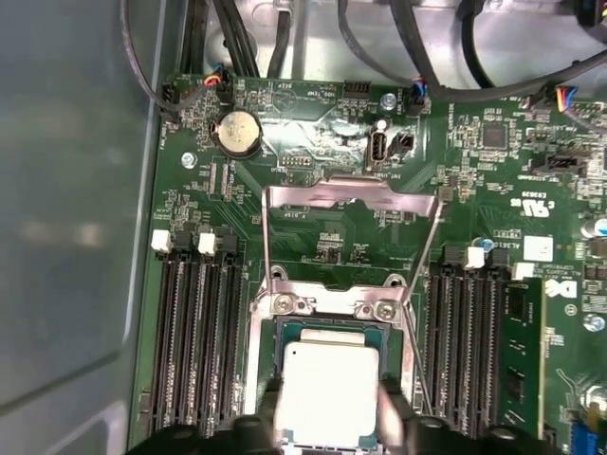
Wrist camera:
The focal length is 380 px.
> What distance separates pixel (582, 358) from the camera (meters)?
0.17 m.
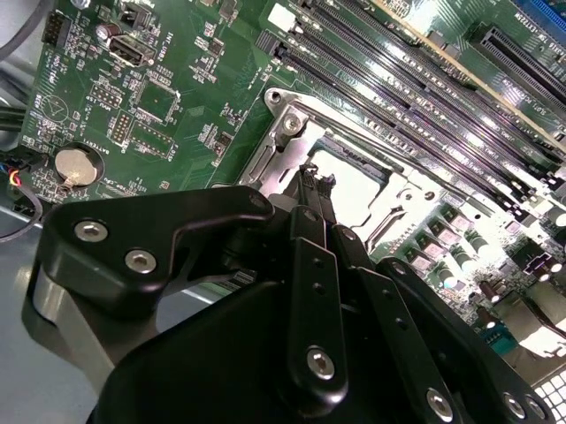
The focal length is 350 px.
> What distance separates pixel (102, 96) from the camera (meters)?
0.16 m.
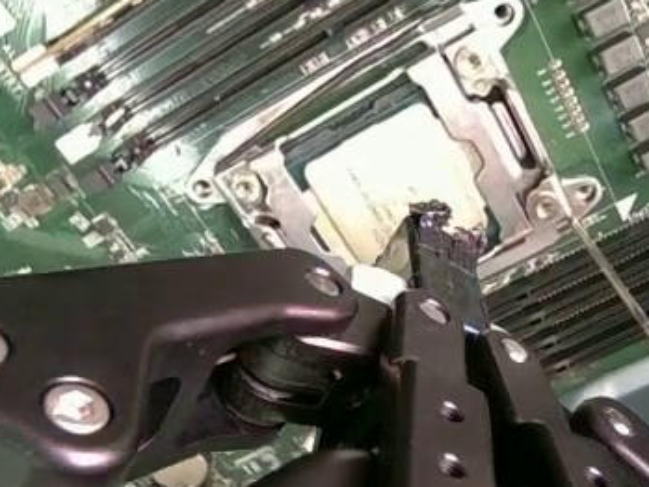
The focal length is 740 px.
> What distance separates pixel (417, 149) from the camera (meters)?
0.20 m.
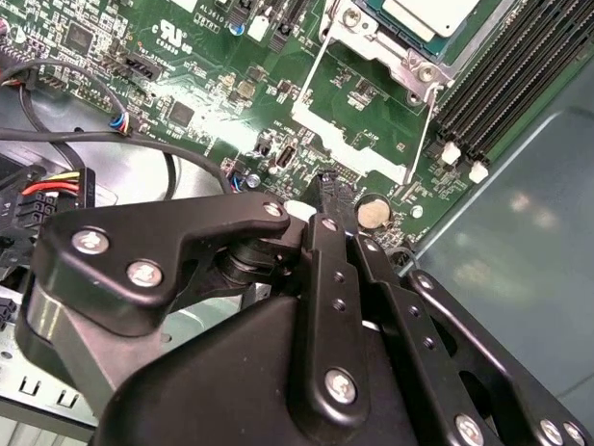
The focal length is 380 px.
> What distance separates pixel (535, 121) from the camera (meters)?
0.20 m.
